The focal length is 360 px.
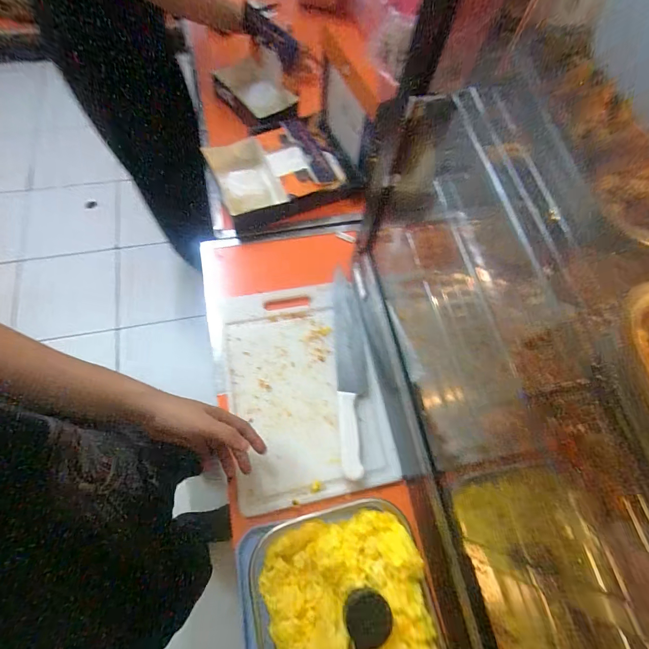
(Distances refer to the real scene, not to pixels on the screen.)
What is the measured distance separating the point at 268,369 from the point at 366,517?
264 mm

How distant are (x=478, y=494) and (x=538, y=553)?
0.091m

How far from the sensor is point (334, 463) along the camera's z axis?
1.807 ft

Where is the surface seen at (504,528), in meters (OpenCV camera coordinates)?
(0.238, 0.269, 0.475)

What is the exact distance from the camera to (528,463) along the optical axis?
19.58 inches

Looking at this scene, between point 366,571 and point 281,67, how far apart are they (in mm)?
940

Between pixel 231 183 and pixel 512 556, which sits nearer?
pixel 512 556

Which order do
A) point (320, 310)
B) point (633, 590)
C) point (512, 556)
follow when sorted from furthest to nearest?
point (320, 310) → point (512, 556) → point (633, 590)

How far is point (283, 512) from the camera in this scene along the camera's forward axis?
52.4cm

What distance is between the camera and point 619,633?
0.381m

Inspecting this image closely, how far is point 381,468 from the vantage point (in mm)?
558

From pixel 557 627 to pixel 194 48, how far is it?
1.369 meters

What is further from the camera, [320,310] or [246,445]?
[320,310]

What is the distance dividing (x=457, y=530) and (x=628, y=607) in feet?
0.601

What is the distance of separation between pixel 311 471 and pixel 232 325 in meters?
0.275

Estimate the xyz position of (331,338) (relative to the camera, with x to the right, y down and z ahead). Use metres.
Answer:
(0.012, 0.024, 0.621)

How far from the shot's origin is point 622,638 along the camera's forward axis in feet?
1.241

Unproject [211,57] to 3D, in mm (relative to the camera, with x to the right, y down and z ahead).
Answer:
(-298, -703, 946)

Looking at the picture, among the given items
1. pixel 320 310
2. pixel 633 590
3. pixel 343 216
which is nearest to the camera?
pixel 633 590

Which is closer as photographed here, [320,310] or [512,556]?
[512,556]

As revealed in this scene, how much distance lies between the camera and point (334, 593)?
45.2 cm

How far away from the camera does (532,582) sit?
437 mm

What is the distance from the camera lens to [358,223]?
2.387 feet
